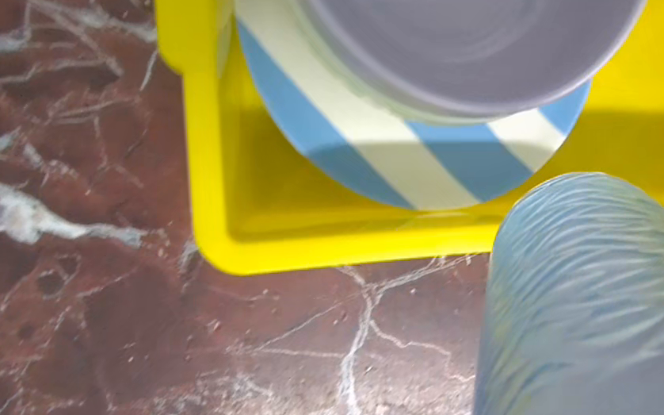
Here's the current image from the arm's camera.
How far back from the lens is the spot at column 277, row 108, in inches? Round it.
11 in
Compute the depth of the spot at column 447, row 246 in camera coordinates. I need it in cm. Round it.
24 cm
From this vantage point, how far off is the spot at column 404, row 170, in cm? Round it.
30 cm
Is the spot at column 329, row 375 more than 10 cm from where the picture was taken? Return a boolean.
true
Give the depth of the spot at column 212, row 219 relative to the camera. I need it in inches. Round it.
9 in
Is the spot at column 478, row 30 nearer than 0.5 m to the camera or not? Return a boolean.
true
